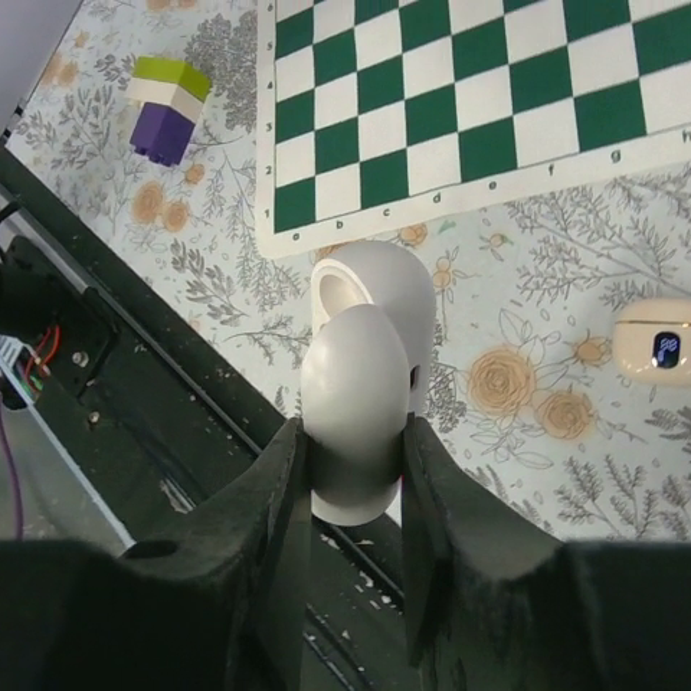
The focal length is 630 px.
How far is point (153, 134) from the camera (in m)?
0.513
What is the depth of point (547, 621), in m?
0.042
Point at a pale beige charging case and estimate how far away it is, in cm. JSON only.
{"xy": [685, 317], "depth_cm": 30.6}
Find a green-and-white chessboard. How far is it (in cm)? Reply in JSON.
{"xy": [448, 107], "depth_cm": 41.7}
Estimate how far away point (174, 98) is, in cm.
51.2
